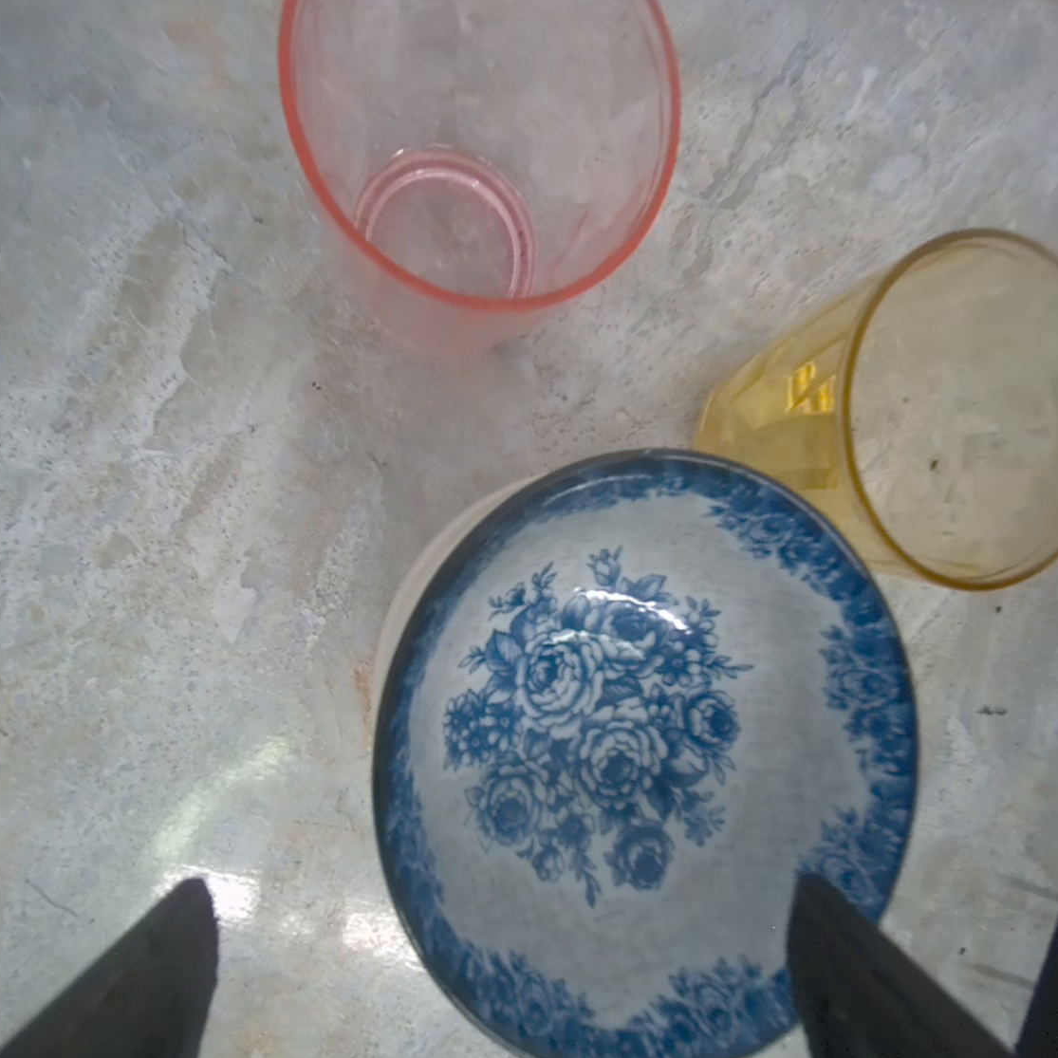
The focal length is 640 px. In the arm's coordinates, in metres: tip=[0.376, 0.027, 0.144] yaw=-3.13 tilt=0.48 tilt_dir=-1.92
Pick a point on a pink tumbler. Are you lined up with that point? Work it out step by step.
Pink tumbler: pixel (451, 152)
Going straight down, the gripper lands at: (426, 694)
Gap right in the image ~ 0.008 m
Gap up in the image ~ 0.173 m
Image right, in the arm's axes = (cos(yaw), sin(yaw)) = (cos(-3.13), sin(-3.13)) = (-1.000, -0.012)
Image up, in the arm's axes = (-sin(yaw), cos(yaw)) = (0.012, -1.000)
Move = gap right * image right + gap up * image up = 0.008 * (-1.000, -0.012) + 0.173 * (0.012, -1.000) = (-0.006, -0.173) m
Goal = tip + move = (0.376, 0.027) + (-0.006, -0.173) = (0.370, -0.146) m
Length of the move = sqrt((-0.006)**2 + (-0.173)**2) = 0.173 m
Lined up (within 0.02 m)? 0.173 >= 0.02, so no
